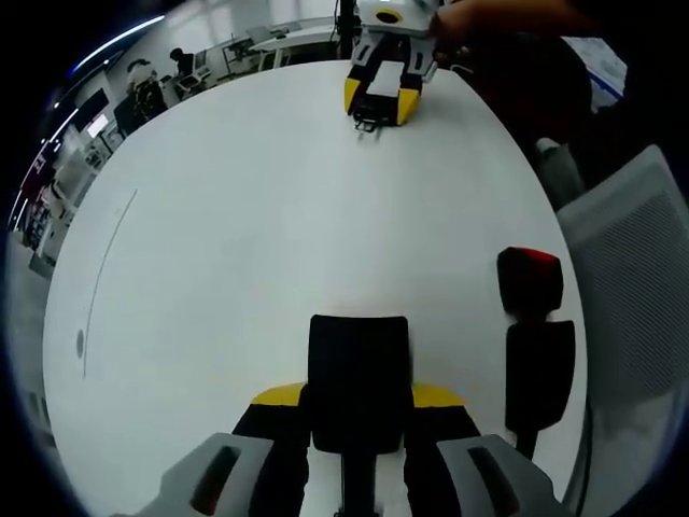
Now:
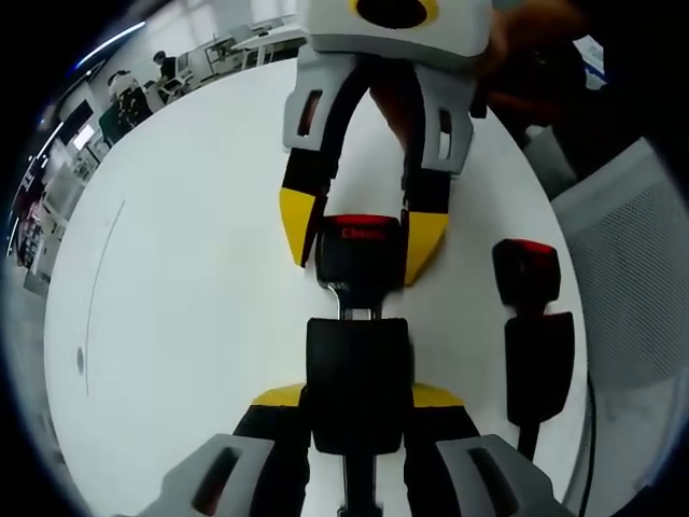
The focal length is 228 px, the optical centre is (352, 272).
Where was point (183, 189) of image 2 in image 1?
[193, 184]
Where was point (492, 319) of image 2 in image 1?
[493, 324]
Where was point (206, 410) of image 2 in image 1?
[201, 403]
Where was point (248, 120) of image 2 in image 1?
[259, 121]
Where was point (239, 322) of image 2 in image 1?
[241, 317]
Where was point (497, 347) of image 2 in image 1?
[498, 353]
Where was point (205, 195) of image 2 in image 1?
[214, 192]
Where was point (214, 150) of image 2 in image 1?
[225, 149]
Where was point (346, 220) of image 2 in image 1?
moved
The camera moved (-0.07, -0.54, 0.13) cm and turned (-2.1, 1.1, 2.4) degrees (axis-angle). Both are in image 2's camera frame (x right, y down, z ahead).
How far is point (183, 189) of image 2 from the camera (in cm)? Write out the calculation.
In image 1: (193, 184)
Lens distortion: too large to triangulate
Estimated depth ≈ 18.3 cm
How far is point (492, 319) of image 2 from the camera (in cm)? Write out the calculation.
In image 1: (493, 324)
Lens distortion: too large to triangulate
Estimated depth ≈ 13.6 cm
